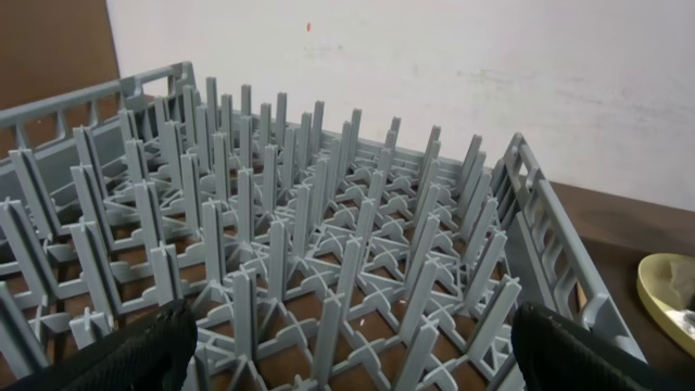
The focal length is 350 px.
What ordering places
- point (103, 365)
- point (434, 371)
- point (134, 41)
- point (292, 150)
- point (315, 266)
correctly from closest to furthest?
point (103, 365)
point (434, 371)
point (315, 266)
point (292, 150)
point (134, 41)

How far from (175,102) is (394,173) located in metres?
0.33

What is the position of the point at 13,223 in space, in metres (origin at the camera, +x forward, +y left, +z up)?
(0.231, 0.222, -0.018)

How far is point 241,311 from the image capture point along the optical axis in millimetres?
221

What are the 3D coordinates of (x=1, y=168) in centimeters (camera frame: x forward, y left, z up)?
(29.9, 29.8, 2.3)

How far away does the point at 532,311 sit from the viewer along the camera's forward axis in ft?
0.28

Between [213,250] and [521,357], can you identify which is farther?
[213,250]

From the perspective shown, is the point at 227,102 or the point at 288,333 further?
the point at 227,102

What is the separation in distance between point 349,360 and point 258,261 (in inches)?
4.53

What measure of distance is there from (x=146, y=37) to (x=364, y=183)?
44.9cm

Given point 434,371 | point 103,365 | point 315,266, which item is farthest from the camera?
point 315,266

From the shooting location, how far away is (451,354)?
27.3cm

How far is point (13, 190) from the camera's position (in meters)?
0.31

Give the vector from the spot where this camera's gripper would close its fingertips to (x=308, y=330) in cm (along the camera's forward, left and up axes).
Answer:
(17.1, 3.0, -6.8)

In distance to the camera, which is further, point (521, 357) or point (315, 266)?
point (315, 266)

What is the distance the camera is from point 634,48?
19.11 inches

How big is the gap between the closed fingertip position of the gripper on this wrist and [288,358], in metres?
0.18

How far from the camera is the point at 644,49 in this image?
484 millimetres

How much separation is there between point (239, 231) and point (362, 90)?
1.111 feet

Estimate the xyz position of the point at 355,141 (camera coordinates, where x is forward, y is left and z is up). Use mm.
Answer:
(513, -9, 79)

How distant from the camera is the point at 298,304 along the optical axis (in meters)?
0.29

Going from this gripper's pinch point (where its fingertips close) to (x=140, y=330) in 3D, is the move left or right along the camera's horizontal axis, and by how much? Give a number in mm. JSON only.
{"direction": "left", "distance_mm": 43}

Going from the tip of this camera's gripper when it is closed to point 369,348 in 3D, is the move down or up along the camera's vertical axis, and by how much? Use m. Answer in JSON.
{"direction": "down", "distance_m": 0.074}

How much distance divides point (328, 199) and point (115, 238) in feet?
0.71

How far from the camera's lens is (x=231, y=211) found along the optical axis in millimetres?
358

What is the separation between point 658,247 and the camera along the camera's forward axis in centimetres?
46.8

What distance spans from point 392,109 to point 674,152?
1.462 feet
